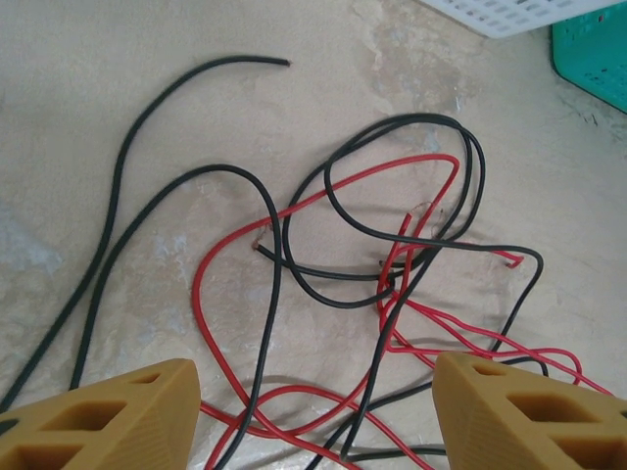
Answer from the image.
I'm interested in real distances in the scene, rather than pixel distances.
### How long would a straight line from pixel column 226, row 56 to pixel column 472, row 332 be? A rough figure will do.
22 centimeters

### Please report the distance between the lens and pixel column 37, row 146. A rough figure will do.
15 centimeters

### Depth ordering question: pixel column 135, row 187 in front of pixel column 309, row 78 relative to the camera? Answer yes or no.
yes

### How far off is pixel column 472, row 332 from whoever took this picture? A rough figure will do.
24 centimeters

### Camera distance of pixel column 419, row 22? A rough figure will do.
26 centimeters

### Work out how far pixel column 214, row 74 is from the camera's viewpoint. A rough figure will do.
19 centimeters

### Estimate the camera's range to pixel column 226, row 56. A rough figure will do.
19 centimeters

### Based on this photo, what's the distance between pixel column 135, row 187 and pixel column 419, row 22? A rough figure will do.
22 centimeters

